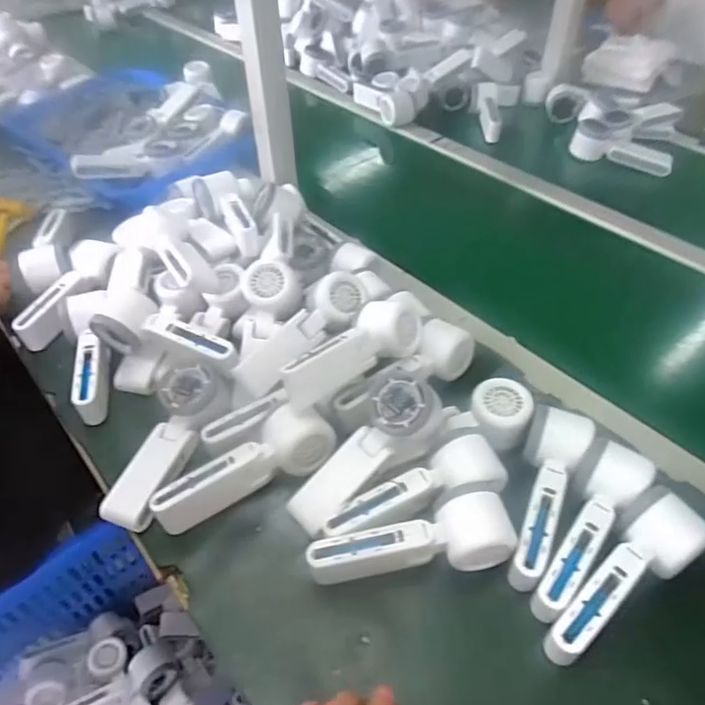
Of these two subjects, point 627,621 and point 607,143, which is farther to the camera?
point 607,143

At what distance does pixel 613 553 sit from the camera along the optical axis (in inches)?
16.84

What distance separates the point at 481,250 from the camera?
1.049m

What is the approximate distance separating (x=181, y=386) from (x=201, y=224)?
258 mm

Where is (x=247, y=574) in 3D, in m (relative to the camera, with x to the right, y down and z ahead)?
(-0.087, 0.186, 0.460)

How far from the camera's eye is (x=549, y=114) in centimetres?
105.9

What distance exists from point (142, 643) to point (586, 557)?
2.478 feet

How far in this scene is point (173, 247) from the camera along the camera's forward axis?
632 mm

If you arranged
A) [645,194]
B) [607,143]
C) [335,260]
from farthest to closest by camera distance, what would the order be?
[645,194], [607,143], [335,260]

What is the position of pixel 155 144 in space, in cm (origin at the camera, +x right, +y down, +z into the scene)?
(-31.5, -33.2, 87.9)

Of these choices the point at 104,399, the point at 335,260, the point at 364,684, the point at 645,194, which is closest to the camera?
the point at 364,684

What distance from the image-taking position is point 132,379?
1.915 feet

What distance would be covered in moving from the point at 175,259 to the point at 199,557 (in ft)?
1.061

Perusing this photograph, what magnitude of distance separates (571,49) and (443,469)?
94.7 centimetres

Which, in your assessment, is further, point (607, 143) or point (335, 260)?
point (607, 143)

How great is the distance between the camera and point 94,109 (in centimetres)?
104.1

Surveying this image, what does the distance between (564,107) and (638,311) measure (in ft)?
1.456

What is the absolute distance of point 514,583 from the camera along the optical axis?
447 millimetres

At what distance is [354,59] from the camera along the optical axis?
3.791 feet

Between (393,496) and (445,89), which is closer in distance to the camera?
(393,496)

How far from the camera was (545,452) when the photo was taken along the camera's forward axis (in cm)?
49.3

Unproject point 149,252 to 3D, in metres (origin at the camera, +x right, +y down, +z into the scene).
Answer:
(-0.245, -0.121, 0.665)

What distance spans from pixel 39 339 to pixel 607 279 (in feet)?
2.645
